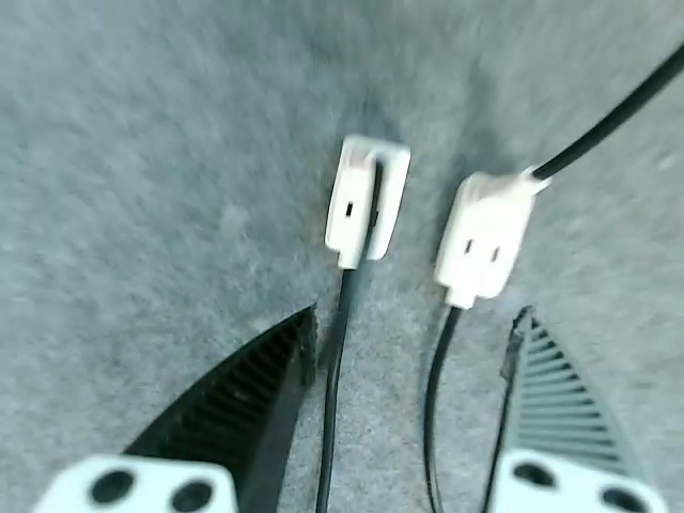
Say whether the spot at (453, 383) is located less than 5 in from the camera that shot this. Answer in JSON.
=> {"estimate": false}
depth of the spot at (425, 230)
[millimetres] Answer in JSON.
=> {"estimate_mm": 210}
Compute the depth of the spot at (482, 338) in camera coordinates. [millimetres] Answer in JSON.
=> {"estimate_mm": 217}
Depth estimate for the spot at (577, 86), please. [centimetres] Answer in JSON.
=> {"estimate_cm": 19.2}
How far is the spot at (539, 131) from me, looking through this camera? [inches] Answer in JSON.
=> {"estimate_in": 7.7}
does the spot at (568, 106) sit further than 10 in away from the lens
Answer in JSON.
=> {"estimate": false}
